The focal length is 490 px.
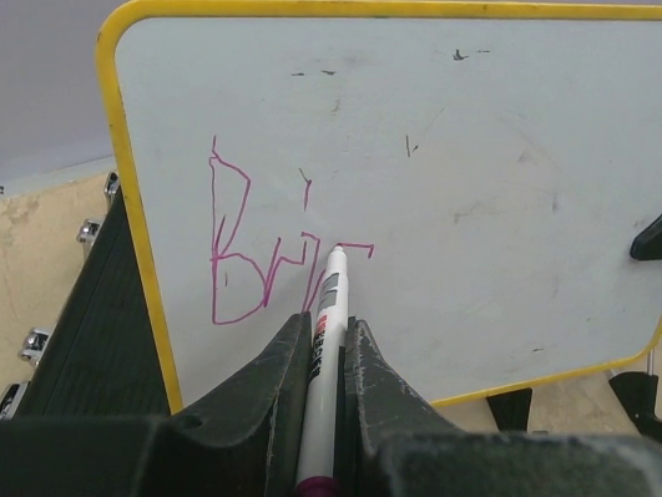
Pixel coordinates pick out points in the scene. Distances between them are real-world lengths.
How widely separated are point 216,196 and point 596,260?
0.663 feet

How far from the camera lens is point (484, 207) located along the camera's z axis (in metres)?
0.222

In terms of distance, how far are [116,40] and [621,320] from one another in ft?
0.979

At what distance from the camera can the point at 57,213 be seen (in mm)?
407

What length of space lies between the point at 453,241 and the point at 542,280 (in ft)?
0.213

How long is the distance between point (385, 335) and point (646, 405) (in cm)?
32.9

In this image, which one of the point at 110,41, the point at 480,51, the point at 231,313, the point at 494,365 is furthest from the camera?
the point at 494,365

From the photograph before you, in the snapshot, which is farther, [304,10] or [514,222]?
[514,222]

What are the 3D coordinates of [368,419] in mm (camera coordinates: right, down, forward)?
(6, 27, 76)

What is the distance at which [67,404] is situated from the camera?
250 mm

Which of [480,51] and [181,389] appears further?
[181,389]

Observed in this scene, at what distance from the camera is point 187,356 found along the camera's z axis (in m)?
0.214

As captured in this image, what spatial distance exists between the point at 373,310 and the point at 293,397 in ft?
0.465

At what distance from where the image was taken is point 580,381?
445 mm

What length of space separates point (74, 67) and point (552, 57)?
38.6 centimetres

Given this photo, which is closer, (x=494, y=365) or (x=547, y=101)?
(x=547, y=101)

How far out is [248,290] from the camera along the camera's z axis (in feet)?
0.686

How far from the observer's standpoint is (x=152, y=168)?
0.581 feet

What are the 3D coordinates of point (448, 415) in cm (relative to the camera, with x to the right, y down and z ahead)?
(9.3, 13.2, 37.8)

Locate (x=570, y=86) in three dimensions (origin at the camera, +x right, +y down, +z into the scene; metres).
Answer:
(0.104, -0.071, 0.205)

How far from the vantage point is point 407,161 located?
0.202 metres

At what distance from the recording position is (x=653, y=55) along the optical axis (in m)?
0.209

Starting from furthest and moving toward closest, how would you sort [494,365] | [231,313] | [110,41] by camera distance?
[494,365]
[231,313]
[110,41]
